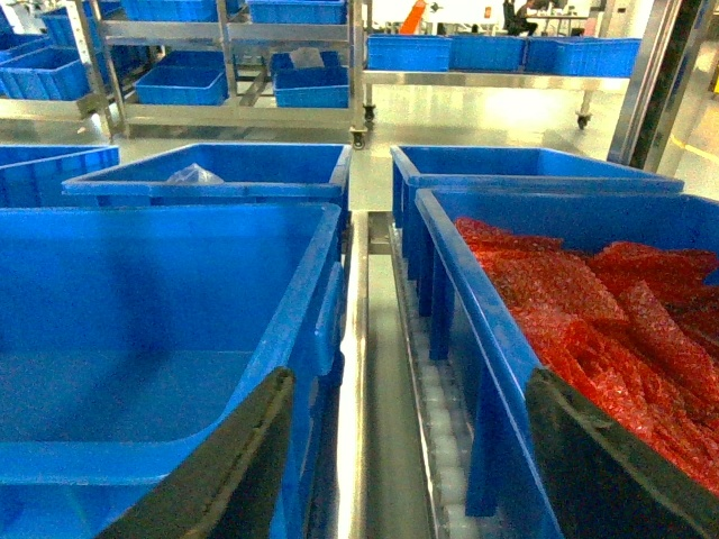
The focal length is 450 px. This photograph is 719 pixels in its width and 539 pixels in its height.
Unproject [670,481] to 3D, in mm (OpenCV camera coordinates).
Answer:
(44, 30, 66)

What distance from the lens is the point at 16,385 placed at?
1.440ft

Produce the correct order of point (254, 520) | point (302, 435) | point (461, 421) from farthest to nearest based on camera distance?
point (461, 421) → point (302, 435) → point (254, 520)

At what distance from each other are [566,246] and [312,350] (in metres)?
0.451

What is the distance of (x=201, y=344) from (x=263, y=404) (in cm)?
42.3

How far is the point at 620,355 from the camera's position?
344mm

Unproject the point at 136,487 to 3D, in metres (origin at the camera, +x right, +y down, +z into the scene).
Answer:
(-0.080, 0.073, 0.154)

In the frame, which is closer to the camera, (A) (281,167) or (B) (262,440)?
(B) (262,440)

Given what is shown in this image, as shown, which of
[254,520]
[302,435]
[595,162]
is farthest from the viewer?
[595,162]

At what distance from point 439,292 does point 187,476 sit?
39.2cm

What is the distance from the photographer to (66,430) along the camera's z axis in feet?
1.281

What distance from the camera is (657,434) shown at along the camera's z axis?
0.877ft

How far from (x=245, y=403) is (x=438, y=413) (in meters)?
0.371

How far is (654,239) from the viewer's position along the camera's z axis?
1.933 ft

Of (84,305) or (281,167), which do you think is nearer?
(84,305)

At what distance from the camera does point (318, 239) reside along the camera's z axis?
33.6 centimetres

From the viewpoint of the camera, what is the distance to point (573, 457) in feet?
0.265

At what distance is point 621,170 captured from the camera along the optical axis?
702 mm

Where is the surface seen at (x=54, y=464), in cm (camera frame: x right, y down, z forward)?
(-9.5, 5.7, 13.5)

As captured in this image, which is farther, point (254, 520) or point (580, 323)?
point (580, 323)

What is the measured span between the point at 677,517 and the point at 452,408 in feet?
1.291

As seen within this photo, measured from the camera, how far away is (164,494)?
0.065m

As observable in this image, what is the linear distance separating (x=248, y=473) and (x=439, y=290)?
0.386m
